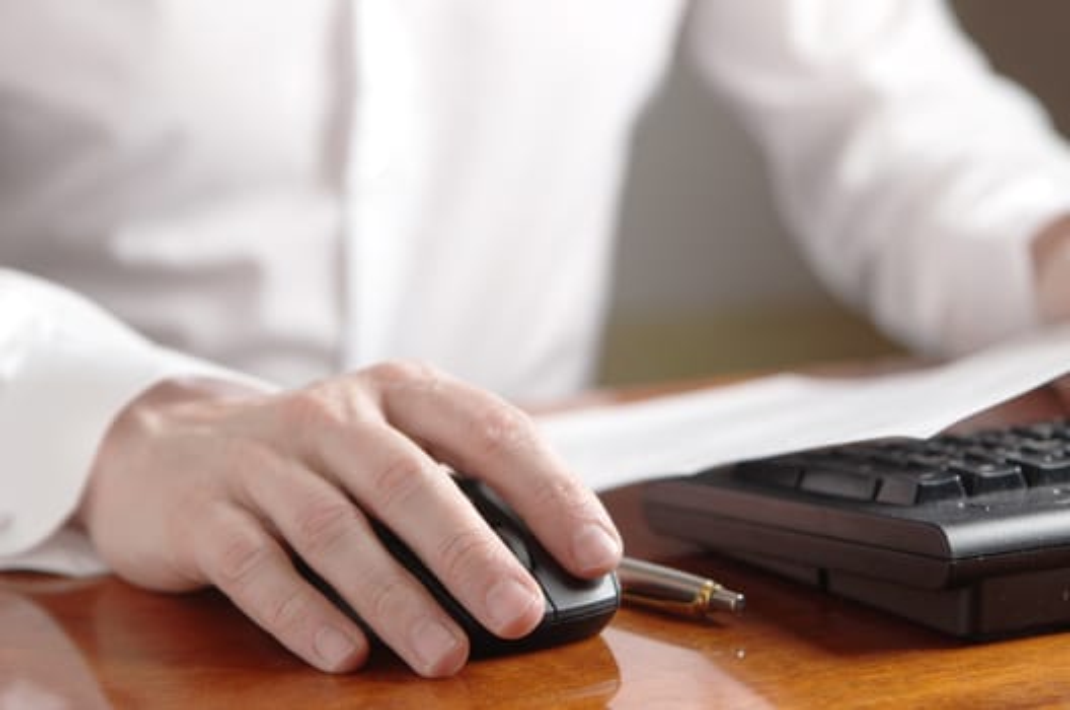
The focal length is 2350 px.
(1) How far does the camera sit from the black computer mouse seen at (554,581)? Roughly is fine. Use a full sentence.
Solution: The image puts the black computer mouse seen at (554,581) at a depth of 67 centimetres.
